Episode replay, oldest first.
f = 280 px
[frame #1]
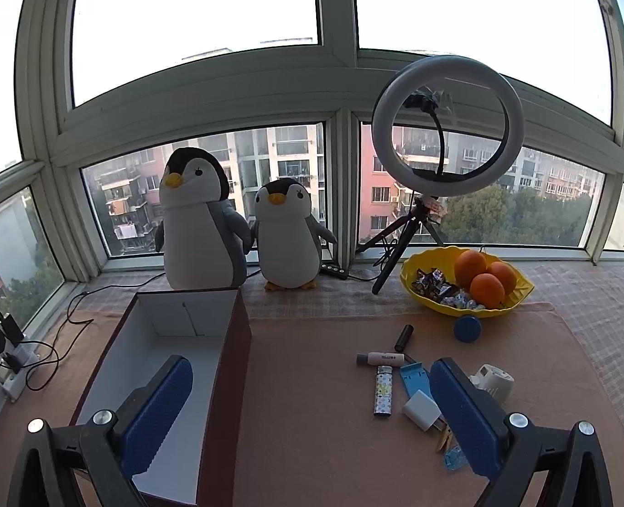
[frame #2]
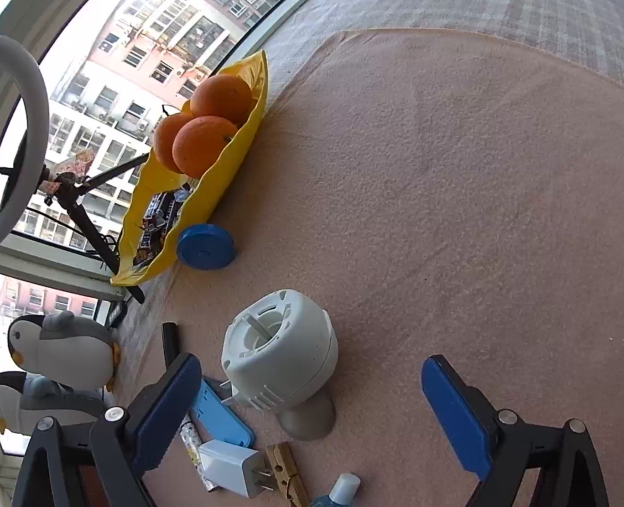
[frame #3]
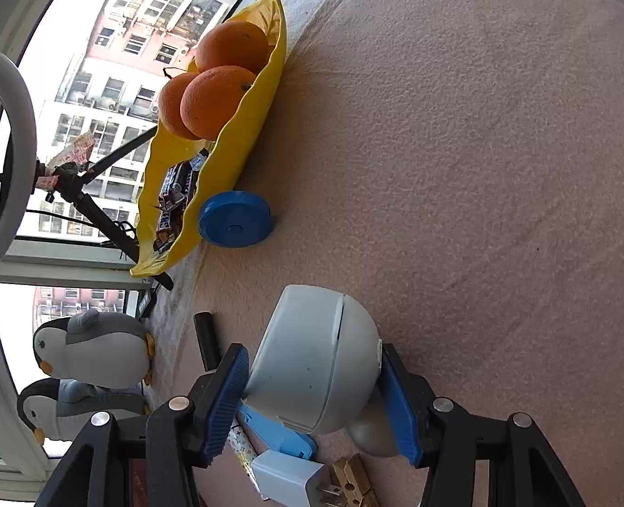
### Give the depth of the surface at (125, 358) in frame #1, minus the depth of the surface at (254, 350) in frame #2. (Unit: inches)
8.4 inches

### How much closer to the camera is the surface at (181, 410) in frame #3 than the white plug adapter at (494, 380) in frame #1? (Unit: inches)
8.6 inches

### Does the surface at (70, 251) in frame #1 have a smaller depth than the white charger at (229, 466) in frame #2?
no

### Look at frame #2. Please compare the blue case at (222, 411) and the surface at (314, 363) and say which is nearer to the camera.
the surface at (314, 363)

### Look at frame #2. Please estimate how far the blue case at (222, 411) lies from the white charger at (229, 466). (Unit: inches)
2.0 inches

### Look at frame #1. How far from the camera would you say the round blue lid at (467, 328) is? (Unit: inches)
15.9 inches

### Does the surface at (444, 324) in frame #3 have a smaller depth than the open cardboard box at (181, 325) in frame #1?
yes

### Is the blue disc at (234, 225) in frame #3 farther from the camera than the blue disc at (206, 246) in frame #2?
no

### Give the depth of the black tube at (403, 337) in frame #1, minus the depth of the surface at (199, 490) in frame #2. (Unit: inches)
9.1 inches

